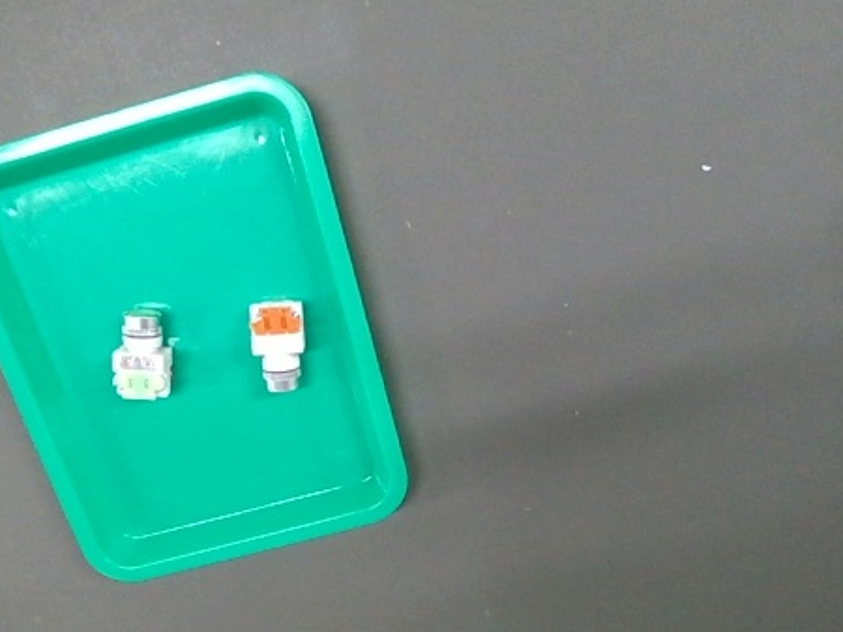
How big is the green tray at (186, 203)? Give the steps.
Actual span ~ 33.1 cm
Edges: (109, 116), (237, 553)
Apparent span = sqrt((237 - 109)**2 + (553 - 116)**2) = 455 px
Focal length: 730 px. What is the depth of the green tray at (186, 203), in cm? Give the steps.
Depth = focal length * actual span / apparent span = 730 * 33.1 / 455 = 53.1 cm
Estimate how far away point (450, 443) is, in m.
0.58
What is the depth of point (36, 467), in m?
0.58
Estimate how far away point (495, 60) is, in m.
0.49
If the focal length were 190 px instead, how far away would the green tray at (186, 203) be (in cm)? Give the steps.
Depth = focal length * actual span / apparent span = 190 * 33.1 / 455 = 13.8 cm
